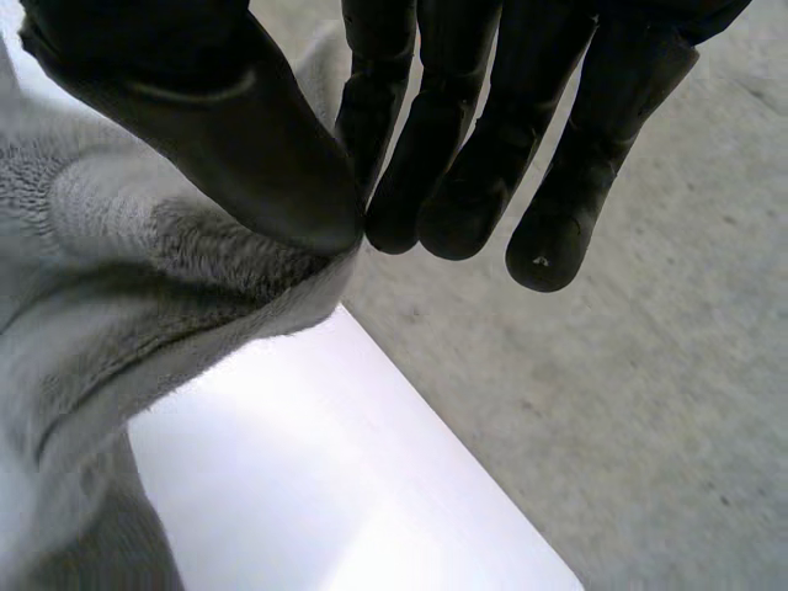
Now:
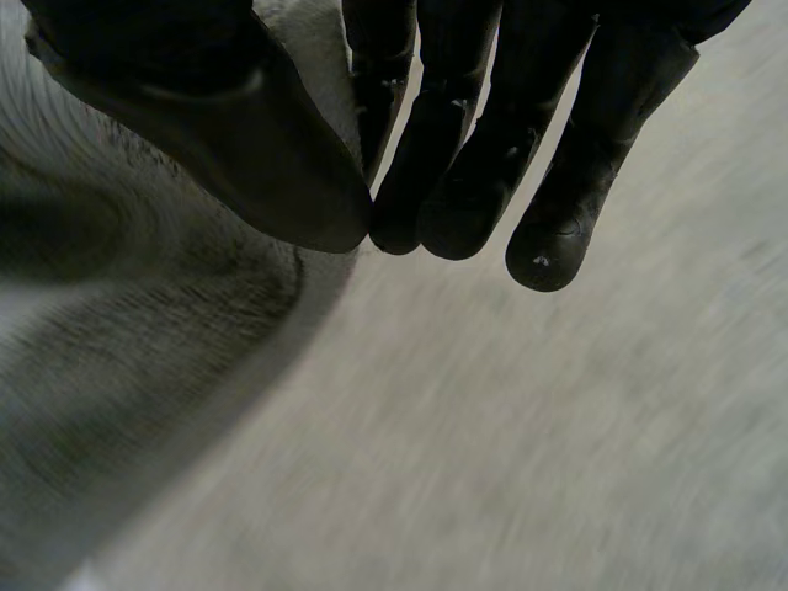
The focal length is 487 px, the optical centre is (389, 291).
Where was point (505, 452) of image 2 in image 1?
[764, 239]
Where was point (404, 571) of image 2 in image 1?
[659, 345]
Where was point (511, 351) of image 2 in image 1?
[774, 139]
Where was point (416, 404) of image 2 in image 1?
[666, 202]
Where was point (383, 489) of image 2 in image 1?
[636, 279]
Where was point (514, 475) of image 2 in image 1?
[774, 260]
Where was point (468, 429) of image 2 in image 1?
[723, 220]
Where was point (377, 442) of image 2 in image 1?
[628, 240]
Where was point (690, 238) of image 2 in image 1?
out of view
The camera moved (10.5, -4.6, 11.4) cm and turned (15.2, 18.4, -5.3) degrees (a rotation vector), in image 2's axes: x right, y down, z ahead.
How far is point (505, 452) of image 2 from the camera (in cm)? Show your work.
In image 1: (764, 239)
Lens distortion: small
Corrected for the turn = (764, 239) rotated by (-15.2, -18.4, 5.3) degrees = (559, 391)
Disparity in y = 391 - 452 = -61 px
Pixels from centre = 391 - 291 = 100 px
Depth = (focal length · move down - pixels from centre · move ahead) / disparity = (487 · (-4.6) - 100 · 11.4) / (-61) = (-2240.2 - 1140) / (-61) = -3380.2 / (-61) = 55.4 cm
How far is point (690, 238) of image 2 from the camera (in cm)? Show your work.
In image 1: out of view, so can't triangulate
Depth by eye ≈ 60.2 cm
